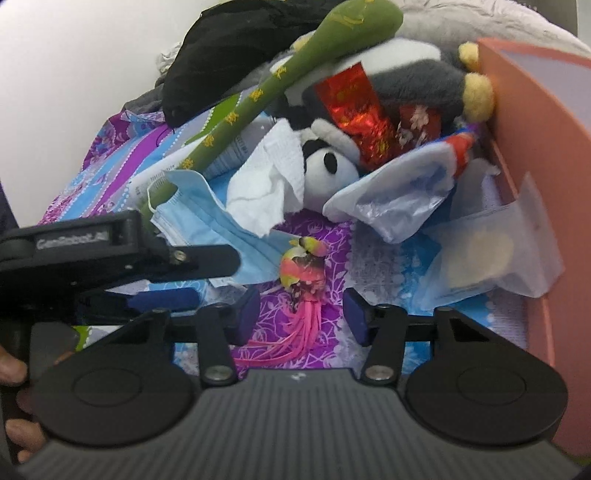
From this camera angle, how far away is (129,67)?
4.098 ft

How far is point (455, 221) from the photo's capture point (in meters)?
0.18

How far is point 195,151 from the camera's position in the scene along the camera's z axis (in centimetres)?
29.4

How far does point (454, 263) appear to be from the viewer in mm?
156

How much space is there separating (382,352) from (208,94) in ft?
1.96

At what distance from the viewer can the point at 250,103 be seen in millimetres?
278

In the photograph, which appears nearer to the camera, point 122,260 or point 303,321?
point 122,260

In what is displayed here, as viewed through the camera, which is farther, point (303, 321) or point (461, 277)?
point (303, 321)

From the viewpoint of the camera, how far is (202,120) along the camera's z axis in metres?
0.49

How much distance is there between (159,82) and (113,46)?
2.676 ft

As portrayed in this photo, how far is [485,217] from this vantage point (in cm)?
16.3

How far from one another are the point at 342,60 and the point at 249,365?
12.45 inches

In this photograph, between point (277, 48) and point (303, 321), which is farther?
point (277, 48)

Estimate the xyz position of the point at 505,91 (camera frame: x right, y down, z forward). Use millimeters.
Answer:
(167, -113, 154)

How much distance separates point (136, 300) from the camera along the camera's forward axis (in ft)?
0.55

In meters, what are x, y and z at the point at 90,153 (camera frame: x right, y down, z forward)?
(-0.710, -0.263, 0.706)

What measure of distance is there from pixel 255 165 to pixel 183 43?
0.63 meters
